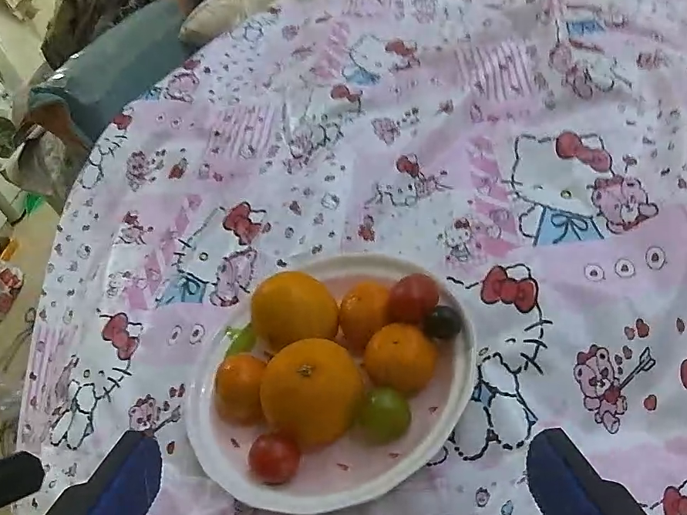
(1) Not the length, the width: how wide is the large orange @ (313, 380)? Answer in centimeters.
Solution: Approximately 5.9 cm.
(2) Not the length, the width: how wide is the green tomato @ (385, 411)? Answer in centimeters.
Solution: Approximately 3.0 cm.
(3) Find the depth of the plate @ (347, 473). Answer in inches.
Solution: 10.6 in, roughly.
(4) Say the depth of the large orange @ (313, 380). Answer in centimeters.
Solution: The depth is 26.5 cm.
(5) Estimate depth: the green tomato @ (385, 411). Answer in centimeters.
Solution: Around 26.8 cm.
